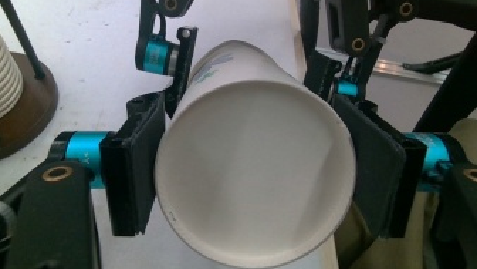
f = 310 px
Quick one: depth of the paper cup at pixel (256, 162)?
0.081 m

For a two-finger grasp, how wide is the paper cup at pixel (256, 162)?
0.052 m

